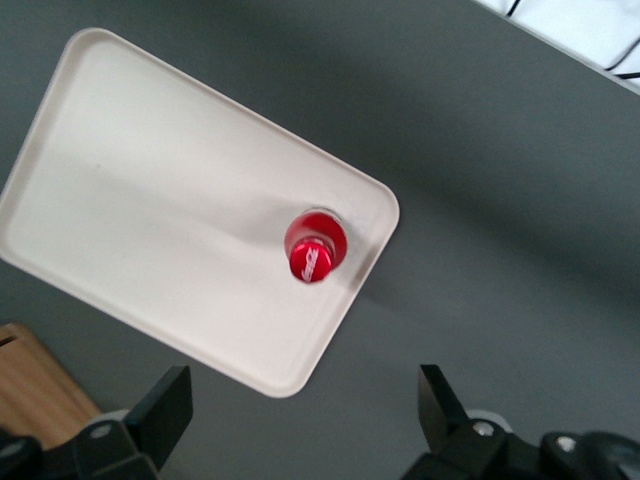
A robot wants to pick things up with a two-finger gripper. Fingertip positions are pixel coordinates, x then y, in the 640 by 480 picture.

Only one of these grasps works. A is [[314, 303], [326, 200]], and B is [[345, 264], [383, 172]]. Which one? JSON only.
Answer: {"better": "A", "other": "finger_hits_object"}

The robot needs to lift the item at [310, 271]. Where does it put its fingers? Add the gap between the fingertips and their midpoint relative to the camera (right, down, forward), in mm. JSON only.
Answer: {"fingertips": [[277, 246], [349, 248]], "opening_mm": 50, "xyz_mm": [-8, 5, 267]}

